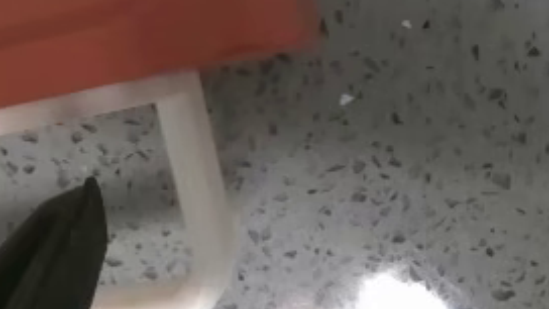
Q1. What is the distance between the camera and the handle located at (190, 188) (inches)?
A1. Depth: 5.2 in.

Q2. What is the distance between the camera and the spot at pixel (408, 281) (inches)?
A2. Depth: 6.9 in.

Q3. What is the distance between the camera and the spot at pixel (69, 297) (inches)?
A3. Depth: 4.1 in.

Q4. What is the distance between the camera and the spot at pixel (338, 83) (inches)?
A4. Depth: 6.7 in.

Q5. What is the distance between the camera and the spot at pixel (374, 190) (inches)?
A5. Depth: 6.8 in.

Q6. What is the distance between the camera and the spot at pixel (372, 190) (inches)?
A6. Depth: 6.8 in.

